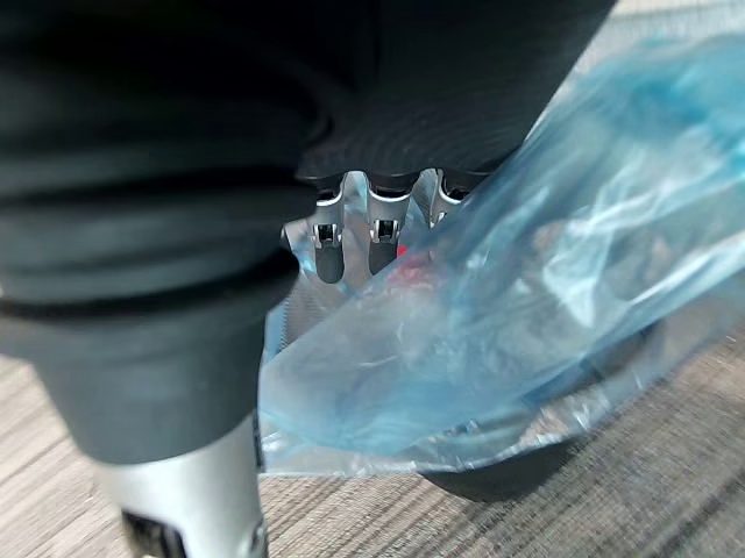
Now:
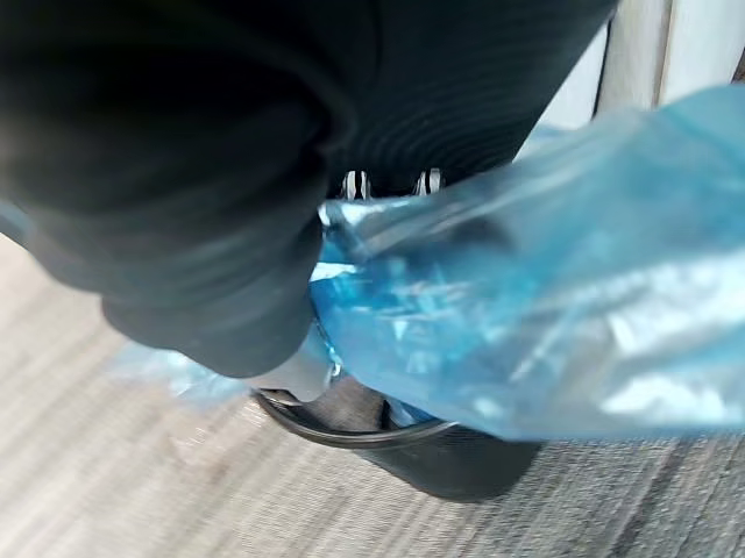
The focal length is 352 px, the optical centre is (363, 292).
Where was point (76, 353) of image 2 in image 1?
hidden
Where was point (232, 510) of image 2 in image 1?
hidden
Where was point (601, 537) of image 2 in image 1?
out of view
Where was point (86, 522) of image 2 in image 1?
hidden
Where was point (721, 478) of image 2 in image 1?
out of view
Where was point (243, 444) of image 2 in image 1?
hidden
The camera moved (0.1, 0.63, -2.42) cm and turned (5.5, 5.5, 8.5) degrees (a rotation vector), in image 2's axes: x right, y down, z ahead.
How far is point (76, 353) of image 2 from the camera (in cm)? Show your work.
Match in image 1: hidden, so can't triangulate
Depth by eye: about 75.7 cm
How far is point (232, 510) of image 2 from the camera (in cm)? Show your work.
Match in image 1: hidden, so can't triangulate
Depth by eye: about 42.9 cm
